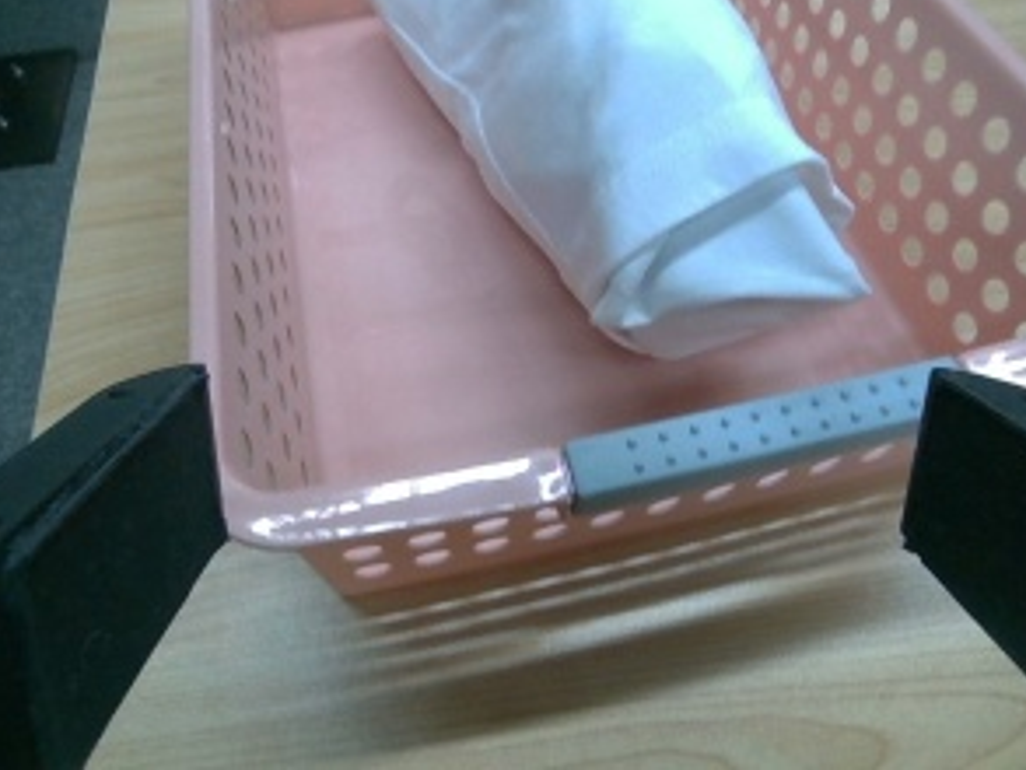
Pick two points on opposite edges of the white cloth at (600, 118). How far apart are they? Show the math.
Actual size ≈ 8.9 cm
Edges: (490, 190), (743, 26)
Size in the image = √((743 − 490)² + (190 − 26)²) = 302 px
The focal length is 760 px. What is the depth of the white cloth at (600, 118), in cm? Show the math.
Distance = focal length × actual size ÷ size in the image = 760 × 8.9 ÷ 302 = 22.4 cm
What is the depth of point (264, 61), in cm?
30.2
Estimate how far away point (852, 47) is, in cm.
24.7
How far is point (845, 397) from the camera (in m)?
0.140
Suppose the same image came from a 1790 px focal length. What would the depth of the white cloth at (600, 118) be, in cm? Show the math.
Distance = focal length × actual size ÷ size in the image = 1790 × 8.9 ÷ 302 = 52.8 cm
